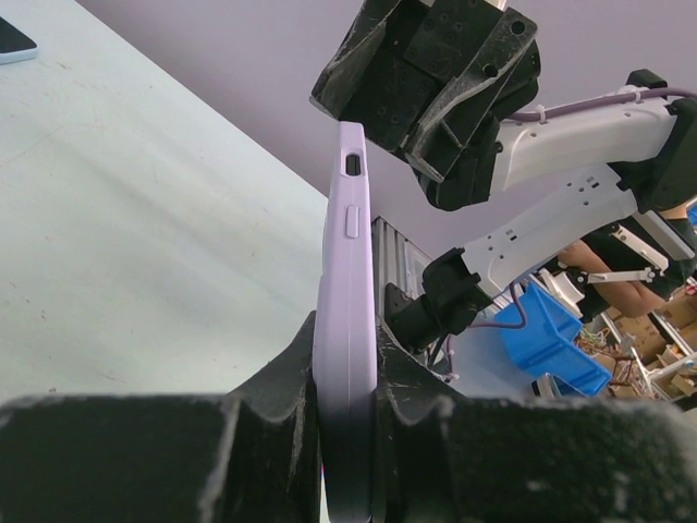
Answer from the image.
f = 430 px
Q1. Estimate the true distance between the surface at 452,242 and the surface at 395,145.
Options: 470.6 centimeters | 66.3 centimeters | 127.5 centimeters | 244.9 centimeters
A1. 66.3 centimeters

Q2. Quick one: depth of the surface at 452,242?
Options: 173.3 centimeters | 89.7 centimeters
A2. 89.7 centimeters

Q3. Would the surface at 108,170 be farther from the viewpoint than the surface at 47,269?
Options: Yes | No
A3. Yes

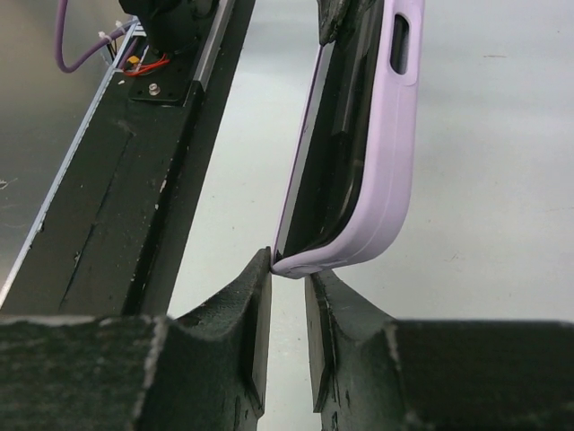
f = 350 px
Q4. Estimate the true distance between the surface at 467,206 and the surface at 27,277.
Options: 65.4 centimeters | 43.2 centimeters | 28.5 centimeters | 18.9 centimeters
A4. 43.2 centimeters

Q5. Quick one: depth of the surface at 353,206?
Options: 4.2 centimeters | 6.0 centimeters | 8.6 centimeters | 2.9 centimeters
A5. 8.6 centimeters

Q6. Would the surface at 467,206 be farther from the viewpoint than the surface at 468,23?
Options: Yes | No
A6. No

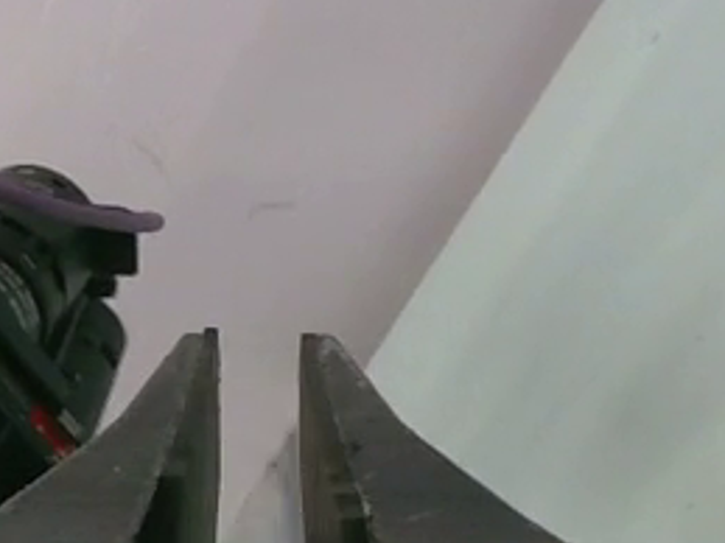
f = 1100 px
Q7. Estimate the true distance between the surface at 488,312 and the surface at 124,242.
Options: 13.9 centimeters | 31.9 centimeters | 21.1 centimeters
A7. 31.9 centimeters

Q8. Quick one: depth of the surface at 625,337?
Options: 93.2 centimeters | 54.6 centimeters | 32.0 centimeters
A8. 54.6 centimeters

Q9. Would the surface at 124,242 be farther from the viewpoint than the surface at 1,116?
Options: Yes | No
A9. No

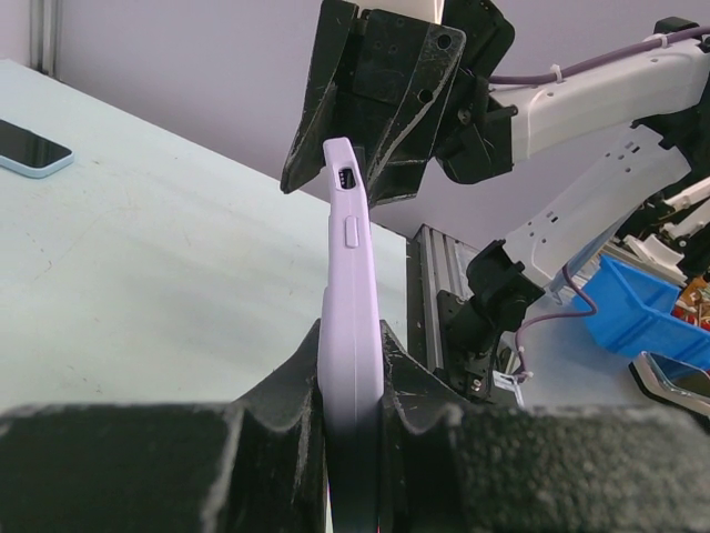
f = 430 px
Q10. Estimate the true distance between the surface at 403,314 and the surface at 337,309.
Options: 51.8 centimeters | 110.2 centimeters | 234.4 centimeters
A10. 51.8 centimeters

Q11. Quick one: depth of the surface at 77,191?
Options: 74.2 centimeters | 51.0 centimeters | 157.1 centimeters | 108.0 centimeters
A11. 51.0 centimeters

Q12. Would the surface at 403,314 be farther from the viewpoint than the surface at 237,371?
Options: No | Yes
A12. Yes

